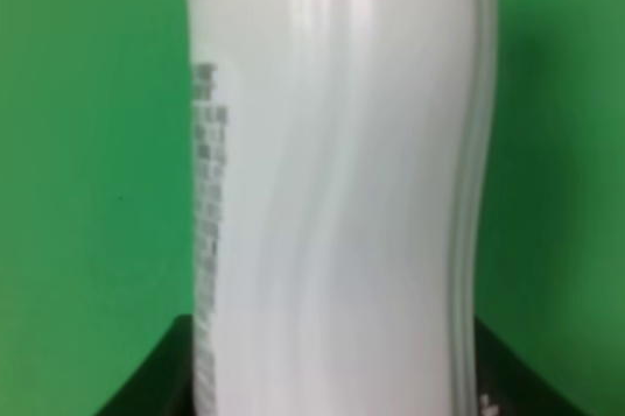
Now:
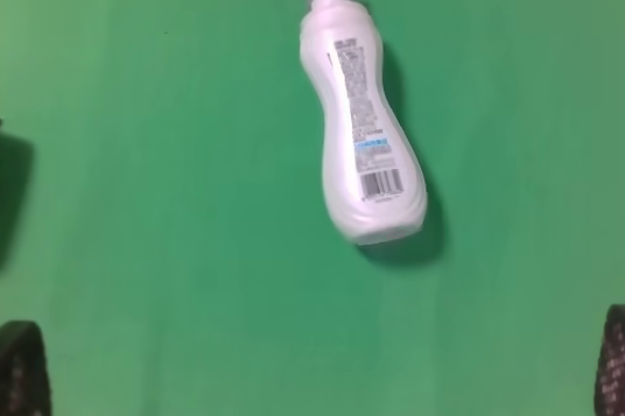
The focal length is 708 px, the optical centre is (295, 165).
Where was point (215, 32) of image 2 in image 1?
out of view
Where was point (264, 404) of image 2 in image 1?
out of view
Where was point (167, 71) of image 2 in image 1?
[34, 73]
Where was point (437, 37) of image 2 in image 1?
[601, 47]
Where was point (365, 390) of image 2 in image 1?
out of view
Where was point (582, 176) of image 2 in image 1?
out of view
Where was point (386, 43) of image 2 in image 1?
[493, 51]
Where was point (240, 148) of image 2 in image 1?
[179, 250]
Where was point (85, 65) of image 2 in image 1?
out of view
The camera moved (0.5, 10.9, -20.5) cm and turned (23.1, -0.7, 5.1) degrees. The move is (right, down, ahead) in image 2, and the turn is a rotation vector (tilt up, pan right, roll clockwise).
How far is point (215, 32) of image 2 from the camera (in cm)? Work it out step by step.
Same point in image 1: out of view, so can't triangulate
Depth ≈ 39.3 cm
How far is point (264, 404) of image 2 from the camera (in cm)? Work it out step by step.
Same point in image 1: out of view, so can't triangulate
Depth ≈ 33.6 cm
